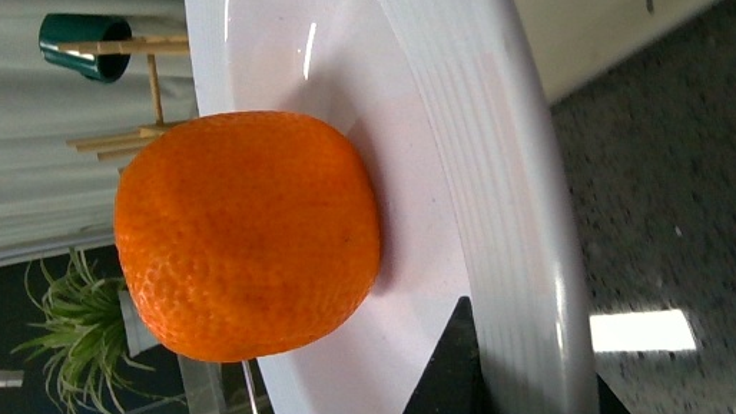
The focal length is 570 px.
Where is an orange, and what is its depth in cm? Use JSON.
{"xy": [249, 234], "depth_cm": 13.7}
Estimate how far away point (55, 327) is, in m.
1.480
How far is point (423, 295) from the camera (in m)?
0.157
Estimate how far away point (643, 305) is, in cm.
19.6
